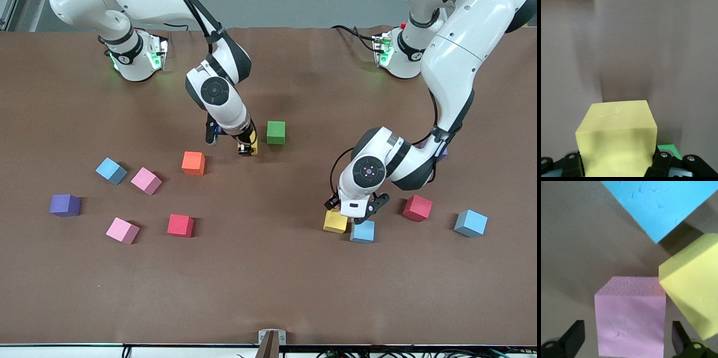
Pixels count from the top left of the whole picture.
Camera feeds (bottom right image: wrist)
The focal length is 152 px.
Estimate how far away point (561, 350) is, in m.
0.10
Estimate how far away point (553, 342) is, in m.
0.11
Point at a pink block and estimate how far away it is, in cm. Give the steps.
Position in the image: (630, 319)
Endpoints: (595, 316), (664, 319)
Span in the image = √((664 − 595)² + (319 − 316)²) = 69 px
Physical span ≈ 5.9 cm
Distance from the camera = focal length × physical span ÷ span in the image = 152 × 5.9 ÷ 69 = 13.0 cm
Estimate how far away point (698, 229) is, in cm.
15.6
